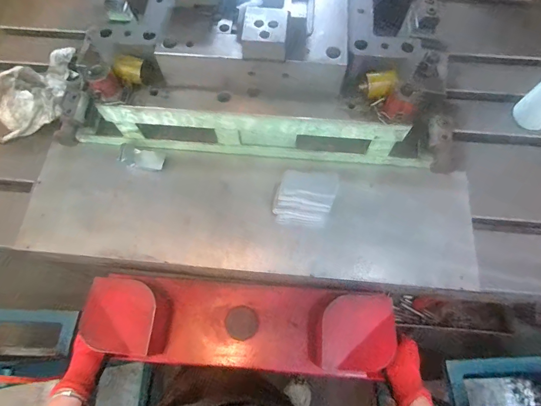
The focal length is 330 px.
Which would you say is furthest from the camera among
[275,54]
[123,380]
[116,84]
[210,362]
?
[123,380]

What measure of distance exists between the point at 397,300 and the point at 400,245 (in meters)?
0.283

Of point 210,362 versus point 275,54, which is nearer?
point 275,54

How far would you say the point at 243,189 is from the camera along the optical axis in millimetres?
607

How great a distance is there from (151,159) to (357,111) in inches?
15.06

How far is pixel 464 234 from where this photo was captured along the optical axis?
57.6 centimetres

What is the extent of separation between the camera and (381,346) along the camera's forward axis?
1.762ft

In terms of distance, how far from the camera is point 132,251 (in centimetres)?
59.6

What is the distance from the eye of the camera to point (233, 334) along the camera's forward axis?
0.620 metres

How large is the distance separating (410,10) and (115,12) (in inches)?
24.77

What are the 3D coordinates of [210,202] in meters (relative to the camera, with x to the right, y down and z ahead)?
(-0.111, 0.000, 0.612)

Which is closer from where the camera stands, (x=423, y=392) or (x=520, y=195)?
(x=423, y=392)

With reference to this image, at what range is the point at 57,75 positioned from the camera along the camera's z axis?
661 mm

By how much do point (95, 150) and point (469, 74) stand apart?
2.616 ft

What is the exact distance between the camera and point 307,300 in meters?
0.644

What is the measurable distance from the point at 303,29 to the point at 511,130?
475 mm

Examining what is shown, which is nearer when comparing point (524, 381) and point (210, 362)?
point (210, 362)

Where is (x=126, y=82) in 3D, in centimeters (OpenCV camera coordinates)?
(-22.9, -19.1, 53.0)

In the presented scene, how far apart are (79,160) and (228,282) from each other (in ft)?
1.184

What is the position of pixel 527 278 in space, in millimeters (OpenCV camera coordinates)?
(456, 134, 591)

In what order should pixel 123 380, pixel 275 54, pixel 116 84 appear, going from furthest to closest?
pixel 123 380 → pixel 116 84 → pixel 275 54

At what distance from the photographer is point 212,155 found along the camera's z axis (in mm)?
625

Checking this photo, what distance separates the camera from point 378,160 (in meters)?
0.609
